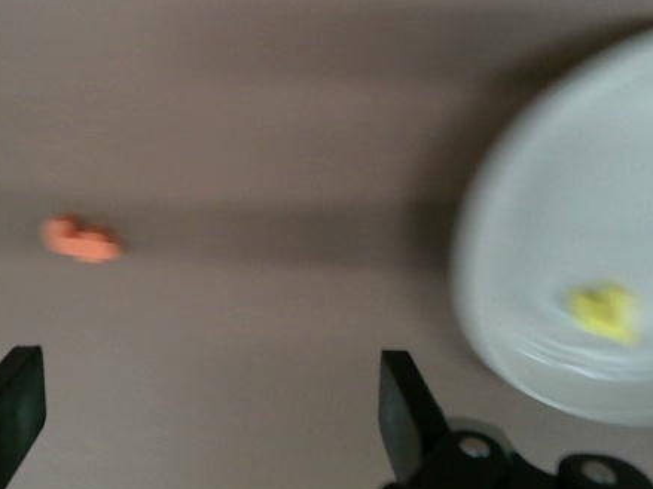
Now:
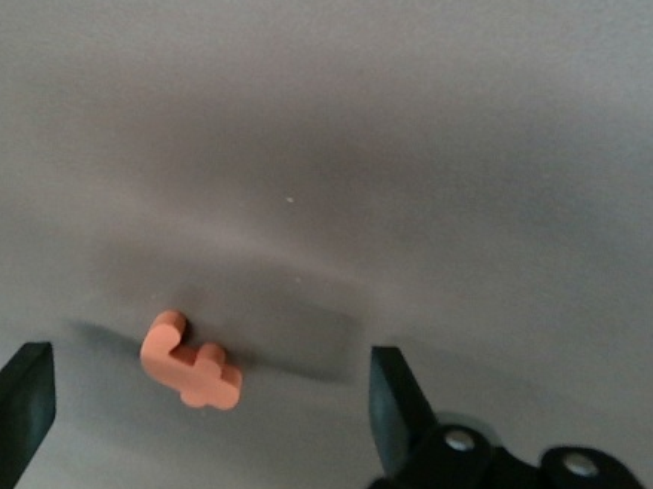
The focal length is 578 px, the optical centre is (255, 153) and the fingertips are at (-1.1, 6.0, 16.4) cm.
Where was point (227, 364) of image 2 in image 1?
[112, 234]
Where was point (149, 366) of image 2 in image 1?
[49, 245]
